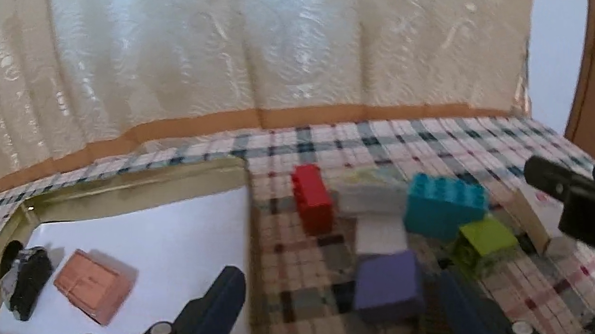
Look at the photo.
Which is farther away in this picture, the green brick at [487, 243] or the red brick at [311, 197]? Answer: the red brick
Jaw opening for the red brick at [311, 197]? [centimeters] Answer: ~3.0 cm
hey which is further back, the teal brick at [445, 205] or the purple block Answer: the teal brick
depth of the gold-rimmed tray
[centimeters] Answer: ~22.1 cm
